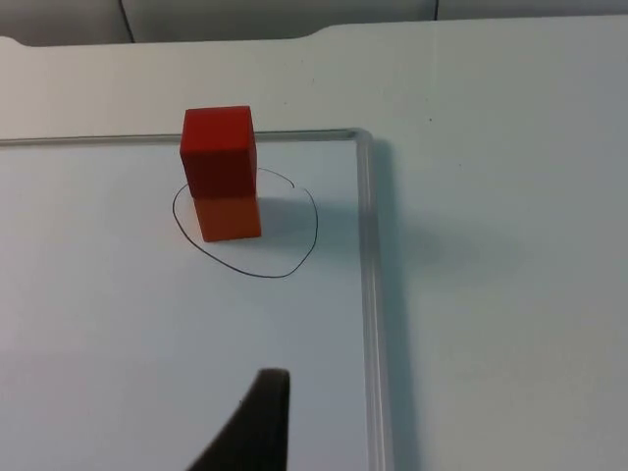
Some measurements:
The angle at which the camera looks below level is 47°.
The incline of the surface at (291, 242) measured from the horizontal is 1°.
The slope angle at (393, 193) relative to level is 0°.
